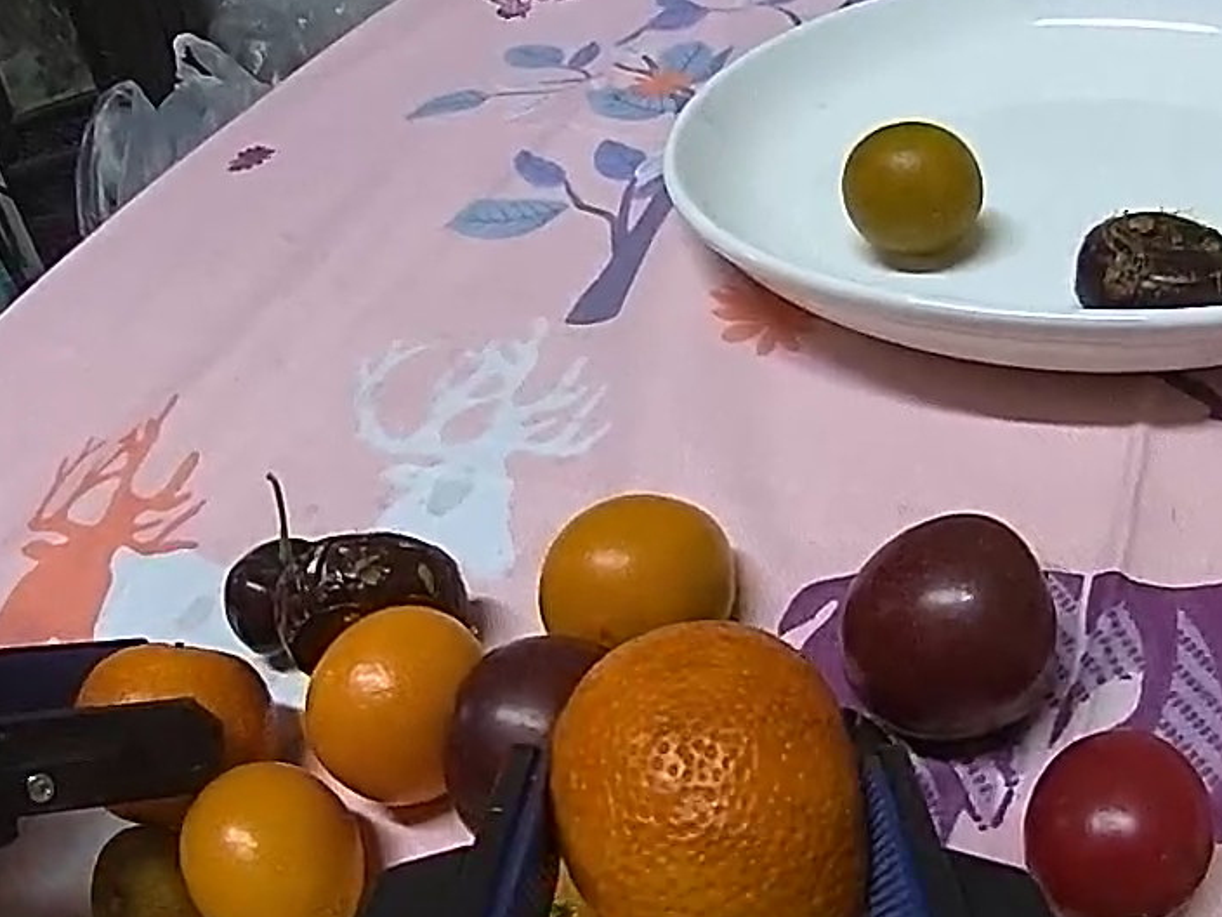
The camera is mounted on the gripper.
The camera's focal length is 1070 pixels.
(1) Looking from the camera, should the label 'the dark purple tomato near x=507, y=705 is on the left of the red tomato near x=1115, y=824' be rejected?
Solution: no
(2) If the dark purple tomato near x=507, y=705 tows the dark brown round fruit near x=950, y=627 behind it, which way is the pair heading in the image, left or right?
Solution: left
(3) If someone blew on the dark brown round fruit near x=950, y=627 from the side facing the middle of the photo, which way would it drift in the image, left or right?
Solution: right
